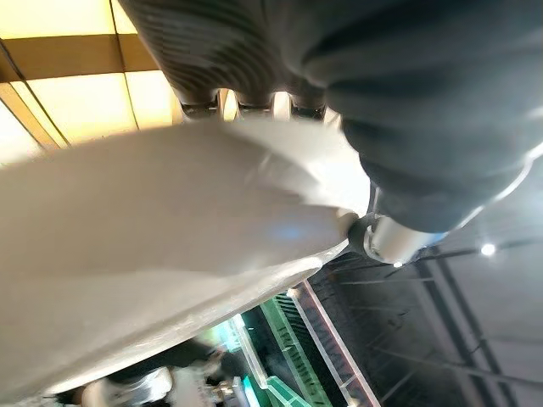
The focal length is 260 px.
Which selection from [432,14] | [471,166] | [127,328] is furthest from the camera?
[127,328]

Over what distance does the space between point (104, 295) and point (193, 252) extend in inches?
1.04

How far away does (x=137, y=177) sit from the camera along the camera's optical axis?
0.234ft

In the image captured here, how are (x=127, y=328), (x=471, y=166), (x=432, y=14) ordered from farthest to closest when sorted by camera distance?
(x=127, y=328), (x=471, y=166), (x=432, y=14)

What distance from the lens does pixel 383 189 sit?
0.276 ft

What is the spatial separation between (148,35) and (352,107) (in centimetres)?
6.0

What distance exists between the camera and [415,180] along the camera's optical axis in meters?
0.072

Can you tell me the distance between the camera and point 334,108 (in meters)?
0.069

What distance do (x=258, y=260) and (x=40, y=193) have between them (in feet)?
0.211

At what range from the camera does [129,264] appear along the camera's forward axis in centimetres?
7.6

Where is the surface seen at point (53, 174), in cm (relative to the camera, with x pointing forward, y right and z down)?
(6.6, -5.6, -1.1)

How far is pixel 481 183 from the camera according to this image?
0.068m

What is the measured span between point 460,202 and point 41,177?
11.0 cm

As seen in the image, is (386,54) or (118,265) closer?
(386,54)

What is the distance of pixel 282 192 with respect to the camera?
0.298 ft

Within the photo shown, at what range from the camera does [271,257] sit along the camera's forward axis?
0.328 ft

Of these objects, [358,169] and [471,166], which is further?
[358,169]

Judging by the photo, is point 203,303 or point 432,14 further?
point 203,303

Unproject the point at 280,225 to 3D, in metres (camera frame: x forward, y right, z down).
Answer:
(0.096, 0.001, 0.003)

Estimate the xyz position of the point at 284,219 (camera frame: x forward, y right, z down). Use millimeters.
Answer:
(96, 3, 0)

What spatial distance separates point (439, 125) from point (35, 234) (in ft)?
0.322

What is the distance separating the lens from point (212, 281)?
9.1 centimetres

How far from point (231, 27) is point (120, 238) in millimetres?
63
